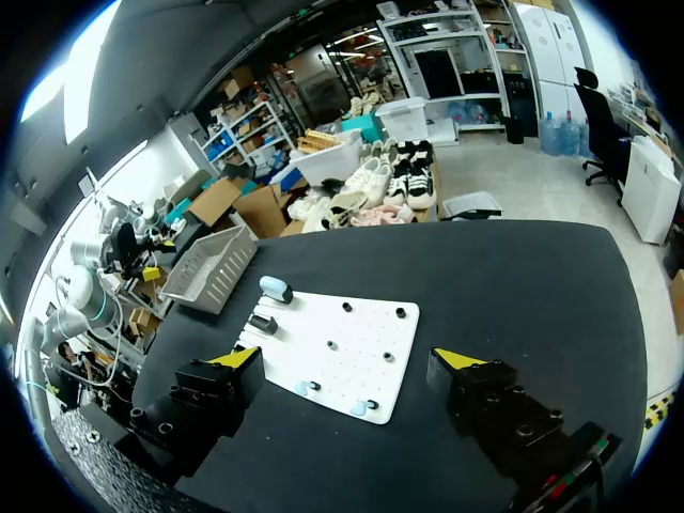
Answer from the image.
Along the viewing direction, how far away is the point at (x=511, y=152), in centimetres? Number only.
171
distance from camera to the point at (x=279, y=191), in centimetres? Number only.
186
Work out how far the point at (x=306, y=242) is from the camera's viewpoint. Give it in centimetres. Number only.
51
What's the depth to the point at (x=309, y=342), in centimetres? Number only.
31
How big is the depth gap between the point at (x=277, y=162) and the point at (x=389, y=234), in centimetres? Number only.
287
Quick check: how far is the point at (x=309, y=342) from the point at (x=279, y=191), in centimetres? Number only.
182
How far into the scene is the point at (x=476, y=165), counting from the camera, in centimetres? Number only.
179
